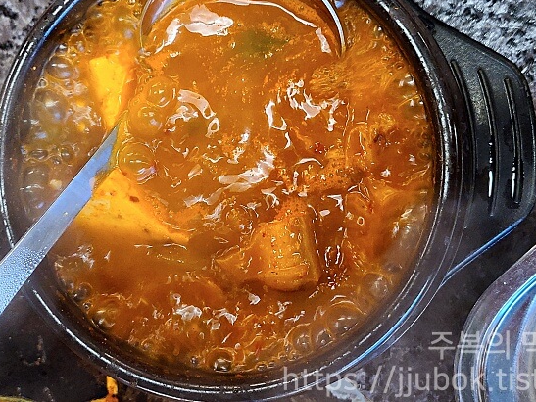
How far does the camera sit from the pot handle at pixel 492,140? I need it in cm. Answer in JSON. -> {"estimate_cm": 29}
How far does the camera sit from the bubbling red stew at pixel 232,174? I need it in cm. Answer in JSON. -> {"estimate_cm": 26}
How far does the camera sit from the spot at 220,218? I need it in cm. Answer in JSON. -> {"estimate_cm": 27}
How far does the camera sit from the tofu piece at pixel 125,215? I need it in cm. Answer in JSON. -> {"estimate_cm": 27}
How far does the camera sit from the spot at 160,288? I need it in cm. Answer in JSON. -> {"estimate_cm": 27}
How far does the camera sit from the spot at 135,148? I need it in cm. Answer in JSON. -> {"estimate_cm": 26}
